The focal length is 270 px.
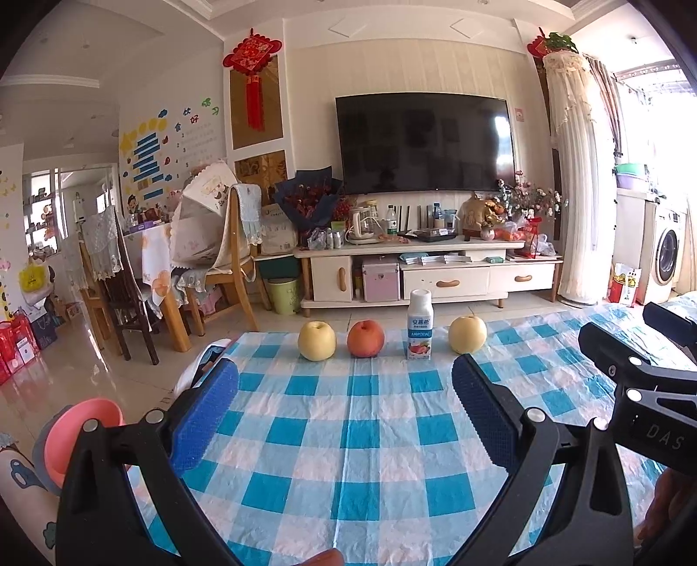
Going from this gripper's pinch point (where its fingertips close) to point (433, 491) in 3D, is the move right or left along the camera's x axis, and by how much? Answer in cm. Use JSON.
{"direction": "right", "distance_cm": 10.6}

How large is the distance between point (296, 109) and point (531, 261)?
6.232ft

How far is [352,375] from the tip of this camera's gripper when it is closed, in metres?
0.374

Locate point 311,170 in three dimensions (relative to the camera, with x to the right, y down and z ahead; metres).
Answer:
(-0.223, -0.772, 1.698)

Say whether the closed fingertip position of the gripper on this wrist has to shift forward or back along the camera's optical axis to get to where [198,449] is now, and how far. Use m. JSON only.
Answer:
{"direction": "back", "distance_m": 0.063}

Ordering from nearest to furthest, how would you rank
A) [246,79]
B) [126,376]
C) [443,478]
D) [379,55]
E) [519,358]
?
[443,478], [519,358], [126,376], [379,55], [246,79]

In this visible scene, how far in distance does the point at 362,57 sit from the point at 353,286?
5.418 feet

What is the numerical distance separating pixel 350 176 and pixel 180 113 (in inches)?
66.43

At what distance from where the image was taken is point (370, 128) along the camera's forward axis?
1.526m

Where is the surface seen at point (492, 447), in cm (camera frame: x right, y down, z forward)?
(4.9, 5.5, 6.7)

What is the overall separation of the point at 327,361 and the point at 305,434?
193 mm

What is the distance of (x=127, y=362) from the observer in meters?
1.264

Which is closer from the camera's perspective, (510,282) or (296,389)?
(296,389)

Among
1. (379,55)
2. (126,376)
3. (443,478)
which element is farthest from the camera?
(379,55)

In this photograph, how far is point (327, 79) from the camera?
1480 millimetres

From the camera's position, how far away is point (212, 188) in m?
1.302

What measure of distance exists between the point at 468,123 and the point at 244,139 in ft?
5.250

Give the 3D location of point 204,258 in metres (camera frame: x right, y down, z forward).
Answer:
(-0.862, -0.160, 1.484)

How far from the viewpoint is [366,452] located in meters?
0.308

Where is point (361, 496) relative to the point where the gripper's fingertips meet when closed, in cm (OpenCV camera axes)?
(2.1, 21.7, 11.1)

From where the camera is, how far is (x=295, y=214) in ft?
5.207

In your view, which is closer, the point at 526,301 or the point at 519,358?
the point at 519,358

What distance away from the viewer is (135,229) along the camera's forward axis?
116.1cm

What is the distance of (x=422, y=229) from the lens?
5.763ft

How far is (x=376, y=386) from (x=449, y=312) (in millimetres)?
1311

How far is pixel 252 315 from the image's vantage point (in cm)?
157.5

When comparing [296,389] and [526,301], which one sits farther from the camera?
[526,301]
